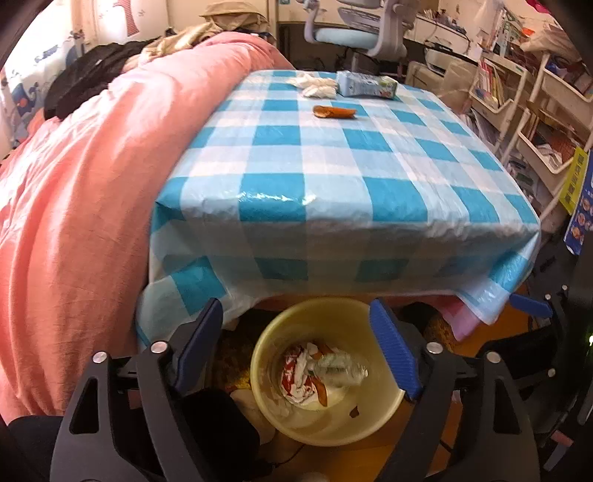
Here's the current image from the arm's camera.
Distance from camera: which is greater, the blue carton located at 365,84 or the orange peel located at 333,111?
The blue carton.
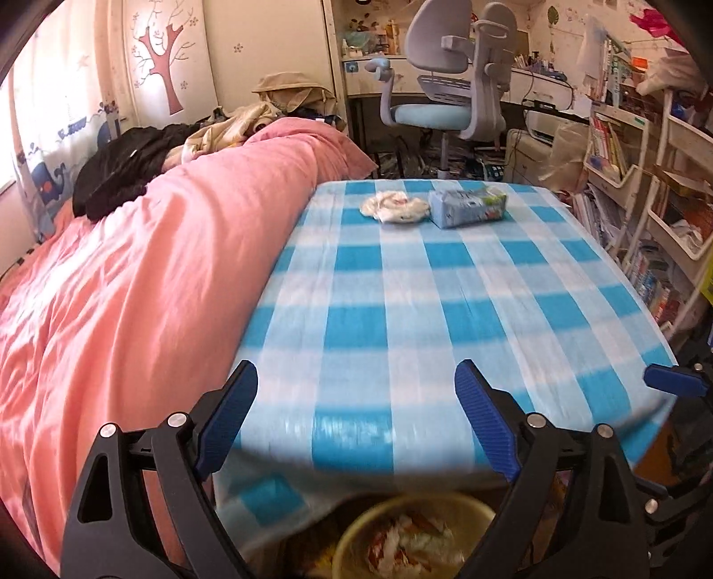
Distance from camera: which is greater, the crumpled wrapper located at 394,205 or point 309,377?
The crumpled wrapper located at 394,205.
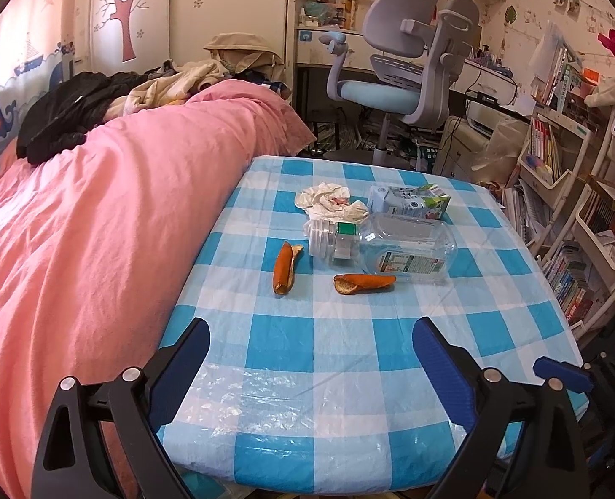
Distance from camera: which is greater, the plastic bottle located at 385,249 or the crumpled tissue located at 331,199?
The crumpled tissue.
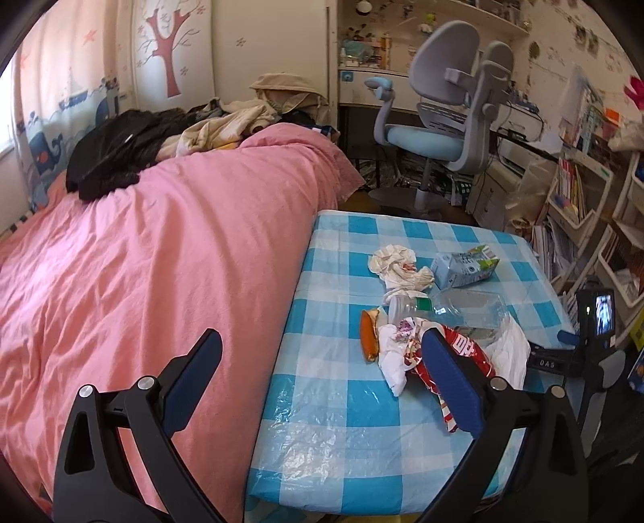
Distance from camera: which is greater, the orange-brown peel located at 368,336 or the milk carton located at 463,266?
The milk carton.
